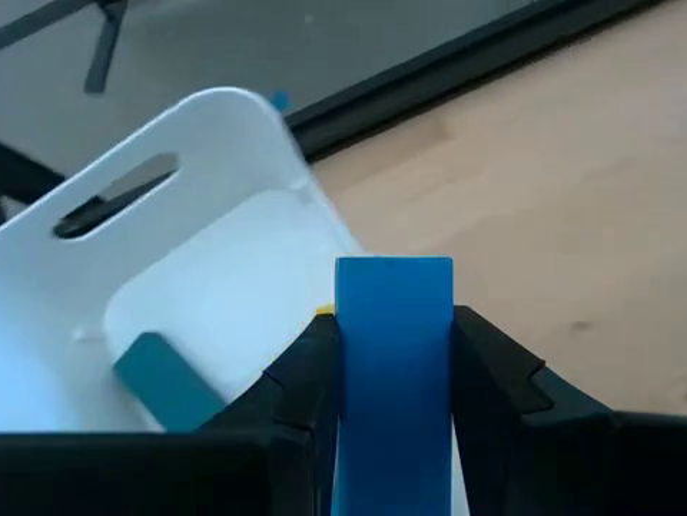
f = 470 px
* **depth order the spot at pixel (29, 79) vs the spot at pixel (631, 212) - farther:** spot at pixel (29, 79)
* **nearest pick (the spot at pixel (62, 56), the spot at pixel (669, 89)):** spot at pixel (669, 89)
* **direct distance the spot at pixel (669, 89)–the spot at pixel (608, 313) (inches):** 4.4
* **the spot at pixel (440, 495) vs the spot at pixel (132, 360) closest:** spot at pixel (440, 495)
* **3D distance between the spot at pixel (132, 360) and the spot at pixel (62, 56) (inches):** 49.5
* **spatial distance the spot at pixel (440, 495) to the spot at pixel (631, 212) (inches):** 7.2
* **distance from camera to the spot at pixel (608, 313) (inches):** 8.2
